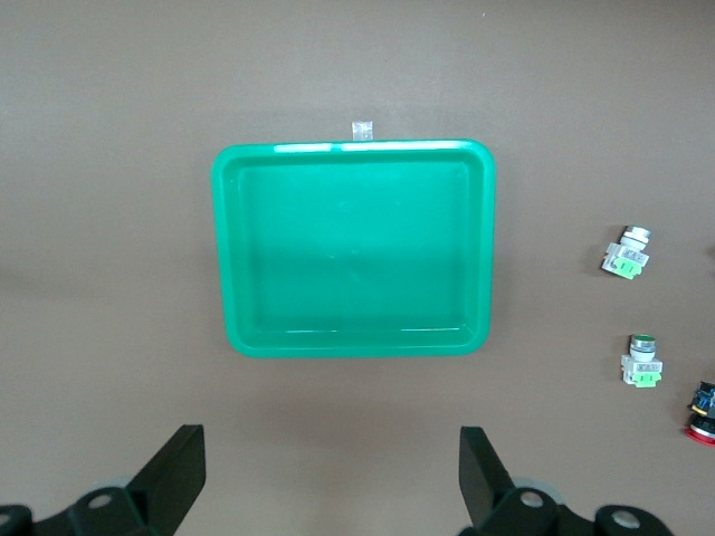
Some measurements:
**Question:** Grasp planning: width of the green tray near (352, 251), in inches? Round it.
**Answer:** 13 inches

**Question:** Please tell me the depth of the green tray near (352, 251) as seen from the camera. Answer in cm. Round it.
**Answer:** 55 centimeters

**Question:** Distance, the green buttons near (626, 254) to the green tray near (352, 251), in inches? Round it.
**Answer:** 13 inches

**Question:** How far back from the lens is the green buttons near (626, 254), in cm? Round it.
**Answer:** 52 centimeters

